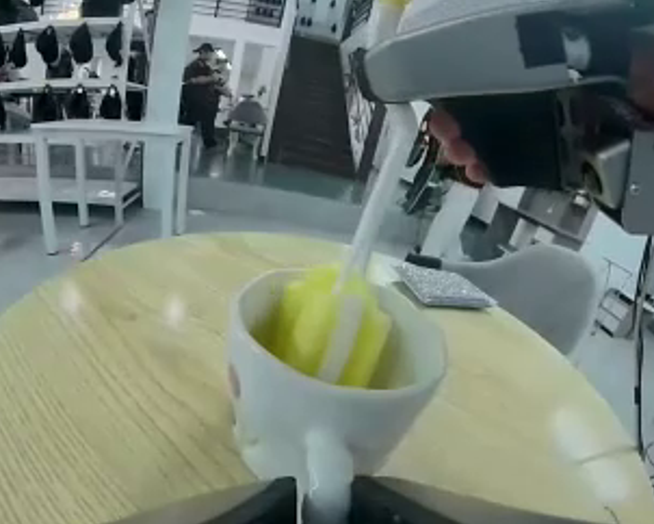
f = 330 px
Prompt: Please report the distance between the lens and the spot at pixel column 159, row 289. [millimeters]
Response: The depth is 291 millimeters.

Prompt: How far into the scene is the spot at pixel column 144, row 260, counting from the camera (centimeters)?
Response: Somewhere near 33.8 centimeters.

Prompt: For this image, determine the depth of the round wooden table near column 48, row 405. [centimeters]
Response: I'd estimate 14.3 centimeters.

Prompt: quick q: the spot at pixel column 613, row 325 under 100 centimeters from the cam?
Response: nope

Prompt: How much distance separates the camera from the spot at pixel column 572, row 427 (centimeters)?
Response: The camera is 23.5 centimeters from the spot at pixel column 572, row 427.

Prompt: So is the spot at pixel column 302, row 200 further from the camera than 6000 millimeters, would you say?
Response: nope

